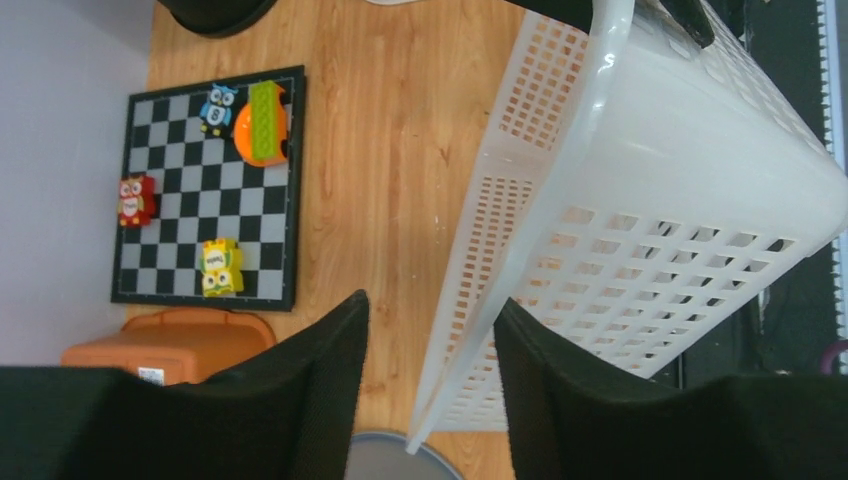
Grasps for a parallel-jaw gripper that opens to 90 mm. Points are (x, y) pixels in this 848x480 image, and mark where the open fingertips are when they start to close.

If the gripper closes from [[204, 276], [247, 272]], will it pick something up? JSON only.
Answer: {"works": true}

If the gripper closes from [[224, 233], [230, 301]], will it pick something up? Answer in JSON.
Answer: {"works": true}

